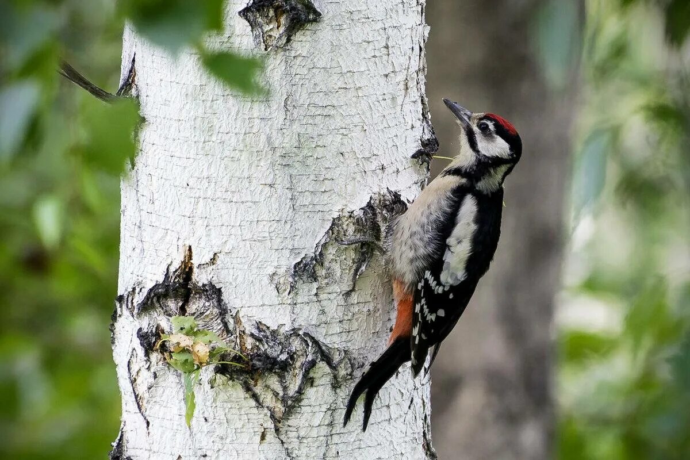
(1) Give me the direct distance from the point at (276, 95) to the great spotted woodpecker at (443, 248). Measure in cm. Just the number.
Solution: 24
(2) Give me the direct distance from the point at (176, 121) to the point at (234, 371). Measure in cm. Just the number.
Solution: 12
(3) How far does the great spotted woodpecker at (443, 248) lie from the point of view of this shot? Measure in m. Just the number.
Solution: 0.75
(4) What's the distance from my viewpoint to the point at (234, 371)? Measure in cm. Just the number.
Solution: 54
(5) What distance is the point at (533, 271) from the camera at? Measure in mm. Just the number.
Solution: 987
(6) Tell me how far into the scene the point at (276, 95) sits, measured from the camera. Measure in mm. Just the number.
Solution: 538
